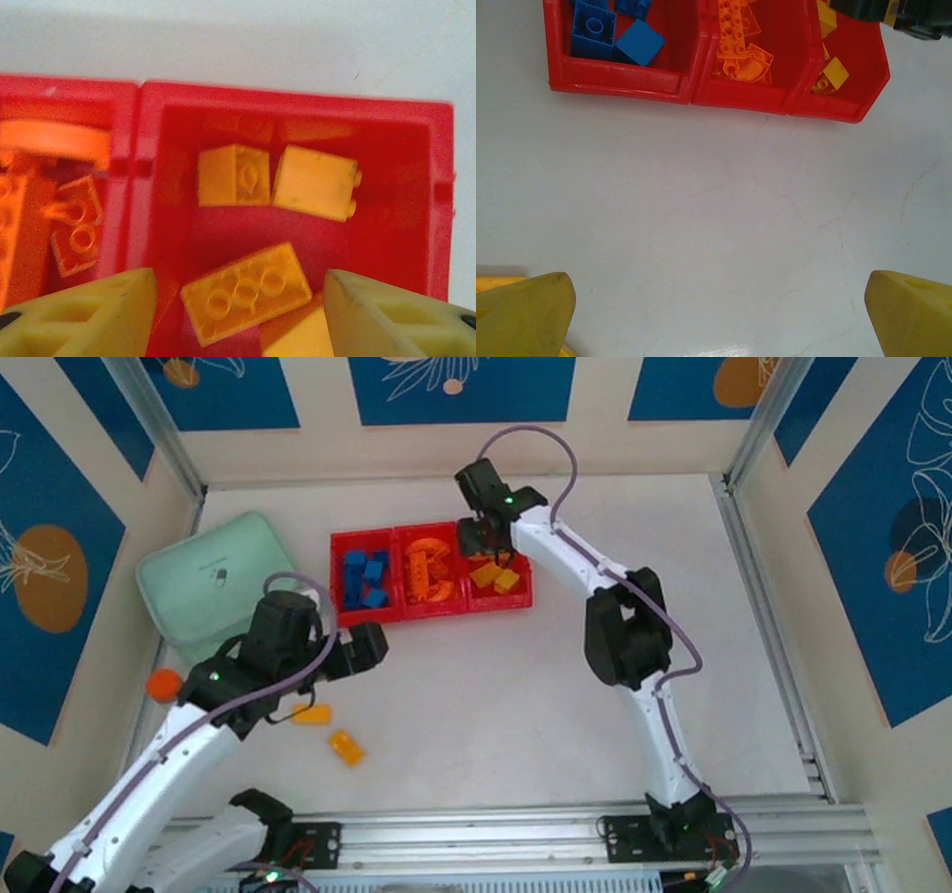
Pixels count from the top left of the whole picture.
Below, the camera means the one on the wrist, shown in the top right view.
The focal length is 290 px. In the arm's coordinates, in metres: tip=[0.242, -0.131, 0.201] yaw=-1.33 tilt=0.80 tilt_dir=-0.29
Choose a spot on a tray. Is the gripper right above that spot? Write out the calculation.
Tray: at (624, 80)
Spot straight below the gripper: (620, 260)
Error right in the picture ≈ -0.012 m
Error up in the picture ≈ 0.147 m
Picture right, in the arm's axes = (cos(yaw), sin(yaw)) = (cos(-1.33), sin(-1.33)) = (0.238, -0.971)
Picture up, in the arm's axes = (-sin(yaw), cos(yaw)) = (0.971, 0.238)
Move = error right × picture right + error up × picture up = -0.012 × (0.238, -0.971) + 0.147 × (0.971, 0.238) = (0.140, 0.047) m
Goal = tip + move = (0.242, -0.131) + (0.140, 0.047) = (0.382, -0.084) m
Length of the move = √(0.140² + 0.047²) = 0.148 m
Lined up (within 0.02 m)? 0.148 ≥ 0.02, so no
